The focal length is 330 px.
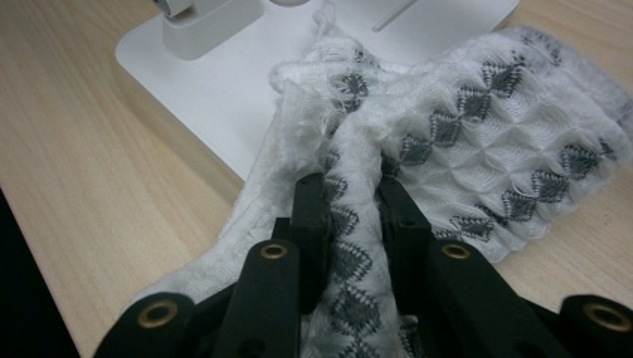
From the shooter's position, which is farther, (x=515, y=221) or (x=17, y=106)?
(x=17, y=106)

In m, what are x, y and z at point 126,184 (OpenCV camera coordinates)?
(-0.076, 0.002, 0.130)

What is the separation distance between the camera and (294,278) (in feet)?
0.20

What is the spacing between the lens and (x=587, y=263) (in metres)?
0.11

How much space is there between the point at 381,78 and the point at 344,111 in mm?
16

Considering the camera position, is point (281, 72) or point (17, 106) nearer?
point (281, 72)

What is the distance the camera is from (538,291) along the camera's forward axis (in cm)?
10.5

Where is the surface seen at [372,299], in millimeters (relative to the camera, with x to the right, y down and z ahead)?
(12, 26, 69)

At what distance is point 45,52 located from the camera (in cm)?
17.2

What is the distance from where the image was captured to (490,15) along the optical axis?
14.9 cm

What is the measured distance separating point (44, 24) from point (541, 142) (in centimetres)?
24.9

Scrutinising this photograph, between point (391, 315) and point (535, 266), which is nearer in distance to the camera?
point (391, 315)

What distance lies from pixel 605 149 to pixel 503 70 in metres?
0.03

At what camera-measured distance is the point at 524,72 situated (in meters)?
0.09

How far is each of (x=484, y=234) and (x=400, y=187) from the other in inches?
1.22

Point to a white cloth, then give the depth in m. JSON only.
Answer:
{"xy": [478, 140], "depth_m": 0.093}

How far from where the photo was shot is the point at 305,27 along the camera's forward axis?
0.520 ft

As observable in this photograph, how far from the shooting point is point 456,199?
0.10 meters
